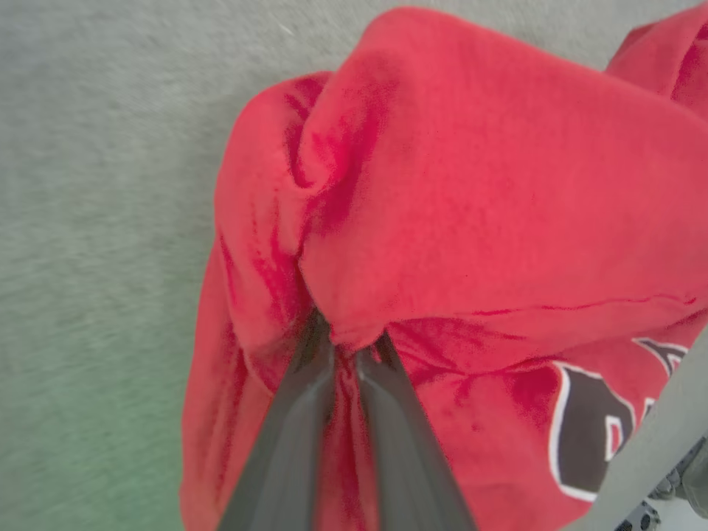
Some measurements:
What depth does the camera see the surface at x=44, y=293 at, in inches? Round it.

4 inches

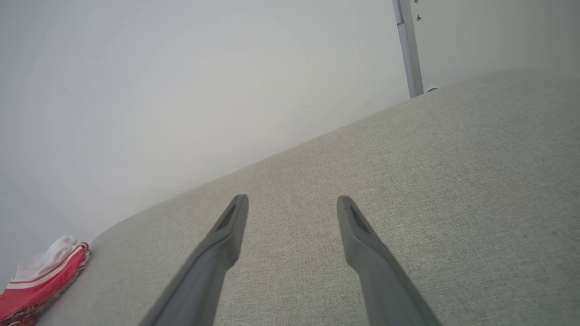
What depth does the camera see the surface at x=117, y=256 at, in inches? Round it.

17 inches

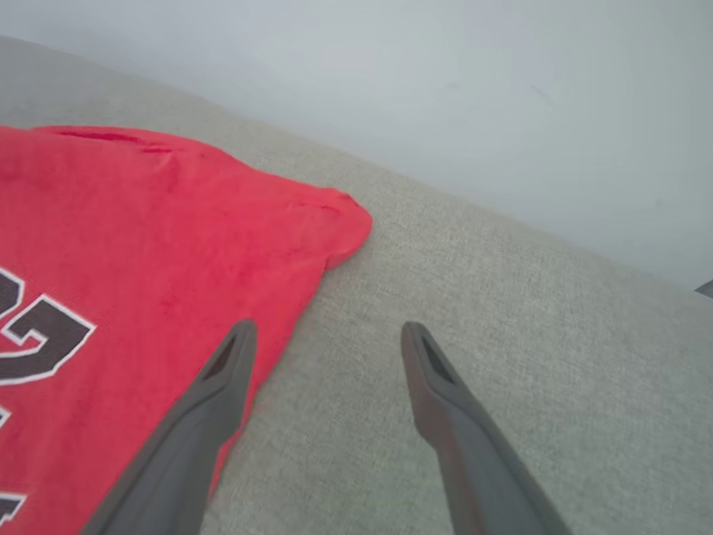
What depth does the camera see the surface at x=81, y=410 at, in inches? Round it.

7 inches

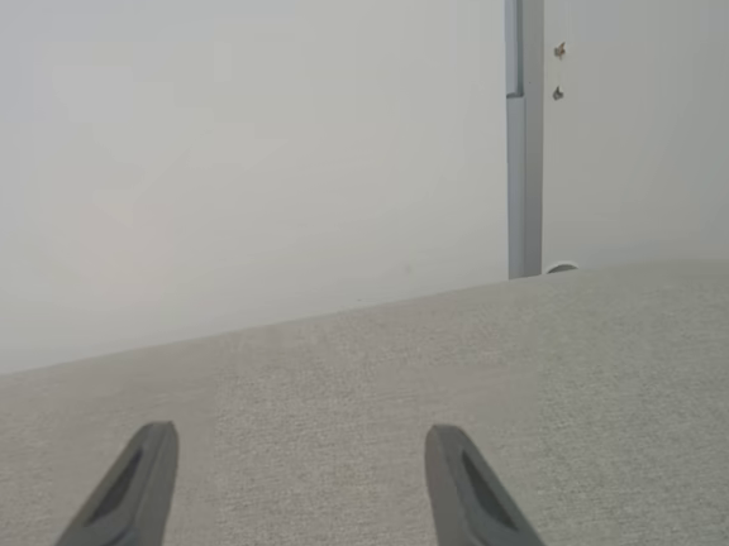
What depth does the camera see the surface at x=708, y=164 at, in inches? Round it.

29 inches

